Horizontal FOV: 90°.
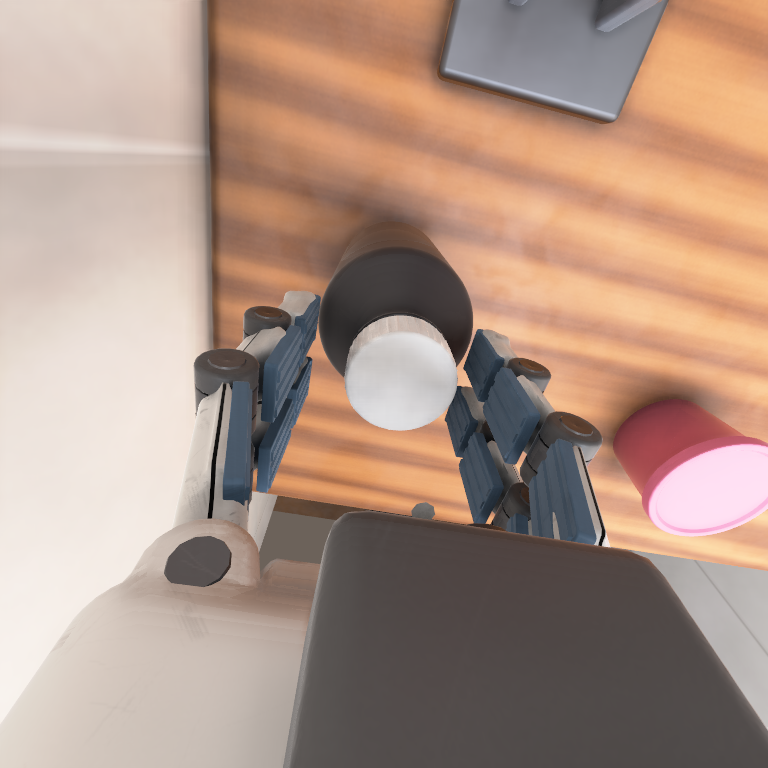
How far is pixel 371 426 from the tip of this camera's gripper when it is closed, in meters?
0.190

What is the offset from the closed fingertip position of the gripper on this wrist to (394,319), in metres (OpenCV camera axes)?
(0.002, -0.021, -0.023)

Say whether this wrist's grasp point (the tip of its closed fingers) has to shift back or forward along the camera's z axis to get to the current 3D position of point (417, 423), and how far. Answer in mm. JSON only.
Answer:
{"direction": "back", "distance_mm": 18}

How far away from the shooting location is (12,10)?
106 millimetres

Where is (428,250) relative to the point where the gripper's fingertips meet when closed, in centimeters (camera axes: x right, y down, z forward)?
(1.7, -5.7, 1.4)

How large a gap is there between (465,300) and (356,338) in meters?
0.055

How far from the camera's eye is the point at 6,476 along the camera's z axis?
133mm

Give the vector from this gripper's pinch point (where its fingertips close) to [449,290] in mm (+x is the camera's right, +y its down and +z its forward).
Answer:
(25, -38, 4)

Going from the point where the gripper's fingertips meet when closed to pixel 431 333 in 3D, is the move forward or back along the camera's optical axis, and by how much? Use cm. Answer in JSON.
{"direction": "back", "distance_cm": 2.8}

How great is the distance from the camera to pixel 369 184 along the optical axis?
0.239 m

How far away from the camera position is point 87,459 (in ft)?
0.577

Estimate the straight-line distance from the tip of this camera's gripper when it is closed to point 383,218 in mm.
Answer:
147

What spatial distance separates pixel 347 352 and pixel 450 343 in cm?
4.3

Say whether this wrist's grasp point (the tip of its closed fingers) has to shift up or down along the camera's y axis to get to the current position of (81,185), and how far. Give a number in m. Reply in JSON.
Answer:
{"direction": "up", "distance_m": 0.074}

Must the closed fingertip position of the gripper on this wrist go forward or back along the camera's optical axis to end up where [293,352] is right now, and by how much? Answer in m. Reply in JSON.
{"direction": "back", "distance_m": 0.038}

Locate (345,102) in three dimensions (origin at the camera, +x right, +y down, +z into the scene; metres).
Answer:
(-0.022, -0.162, 0.218)

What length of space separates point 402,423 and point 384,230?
0.397 feet

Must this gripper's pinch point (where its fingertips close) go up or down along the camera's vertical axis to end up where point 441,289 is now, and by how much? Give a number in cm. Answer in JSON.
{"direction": "up", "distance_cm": 3.8}

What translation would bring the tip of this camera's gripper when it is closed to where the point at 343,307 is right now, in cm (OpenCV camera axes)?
(-1.8, -3.1, 0.4)

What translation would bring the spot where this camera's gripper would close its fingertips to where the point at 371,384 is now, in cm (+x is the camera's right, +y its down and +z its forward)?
(-0.6, 0.0, -2.6)
